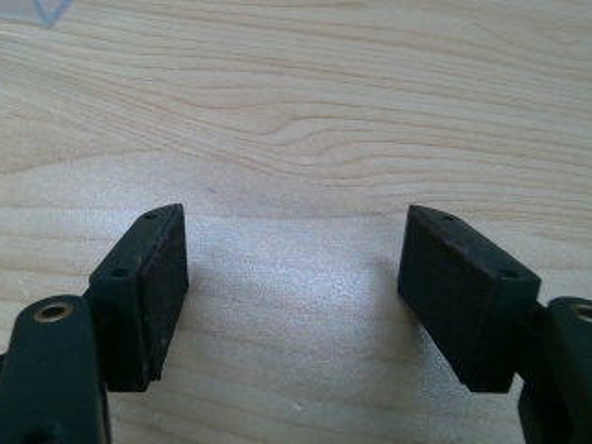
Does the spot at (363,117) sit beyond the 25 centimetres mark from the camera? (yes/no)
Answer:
no
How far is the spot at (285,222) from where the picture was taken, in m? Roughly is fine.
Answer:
I'd say 0.12 metres.
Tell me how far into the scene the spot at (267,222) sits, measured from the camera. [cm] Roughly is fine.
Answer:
I'd estimate 12 centimetres.
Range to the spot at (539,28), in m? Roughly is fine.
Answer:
Roughly 0.17 metres.
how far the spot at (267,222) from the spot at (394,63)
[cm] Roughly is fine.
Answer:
Somewhere around 9 centimetres.
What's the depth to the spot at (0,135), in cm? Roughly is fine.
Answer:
Estimated at 13 centimetres.
